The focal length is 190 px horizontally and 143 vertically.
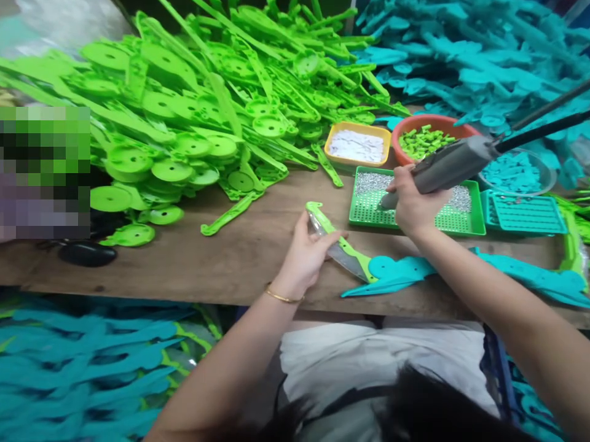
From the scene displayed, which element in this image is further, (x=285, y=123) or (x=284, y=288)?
(x=285, y=123)

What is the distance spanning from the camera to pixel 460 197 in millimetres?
304

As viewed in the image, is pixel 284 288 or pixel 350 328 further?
pixel 350 328

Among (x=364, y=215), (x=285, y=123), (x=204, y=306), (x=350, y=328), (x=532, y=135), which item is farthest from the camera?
(x=204, y=306)

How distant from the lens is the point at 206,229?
1.232ft

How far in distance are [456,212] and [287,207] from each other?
32.4cm

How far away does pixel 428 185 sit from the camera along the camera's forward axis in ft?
0.609

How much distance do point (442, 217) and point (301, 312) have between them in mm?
438

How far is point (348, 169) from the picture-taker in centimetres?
39.5

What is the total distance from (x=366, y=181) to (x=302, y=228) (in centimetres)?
17.3

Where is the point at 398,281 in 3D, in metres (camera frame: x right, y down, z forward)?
(0.152, 0.120, 0.258)

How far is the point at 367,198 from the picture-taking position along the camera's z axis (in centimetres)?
34.5

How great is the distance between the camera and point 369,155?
356mm

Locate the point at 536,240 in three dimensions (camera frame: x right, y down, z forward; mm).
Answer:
(469, 52, 263)

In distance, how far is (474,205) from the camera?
28.8cm

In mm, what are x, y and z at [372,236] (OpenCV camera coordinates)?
(141, 39, 333)

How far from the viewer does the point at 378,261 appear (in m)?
0.275

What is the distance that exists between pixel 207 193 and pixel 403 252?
1.241 feet

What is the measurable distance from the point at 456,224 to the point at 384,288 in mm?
216

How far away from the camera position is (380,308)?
0.280m

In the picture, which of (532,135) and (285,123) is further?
(285,123)

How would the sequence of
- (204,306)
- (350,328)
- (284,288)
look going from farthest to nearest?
1. (204,306)
2. (350,328)
3. (284,288)

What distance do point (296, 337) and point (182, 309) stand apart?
1.494 ft
